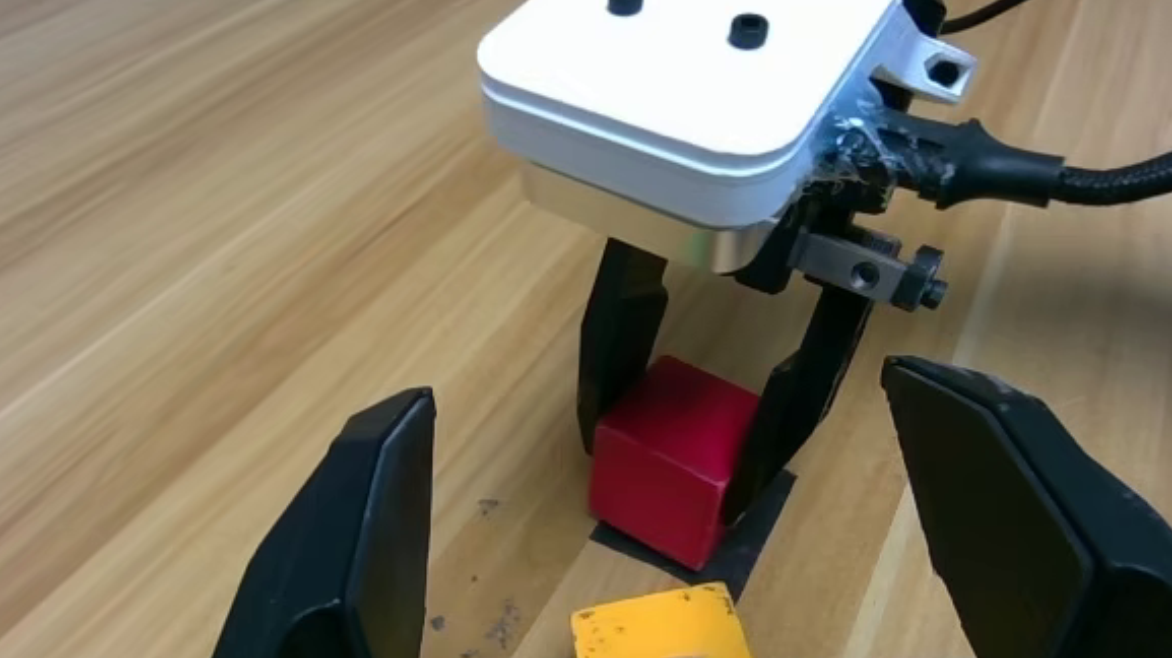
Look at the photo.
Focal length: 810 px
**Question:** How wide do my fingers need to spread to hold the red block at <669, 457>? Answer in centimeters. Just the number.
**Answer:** 4.0

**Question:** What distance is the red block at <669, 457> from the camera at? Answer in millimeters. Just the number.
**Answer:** 221

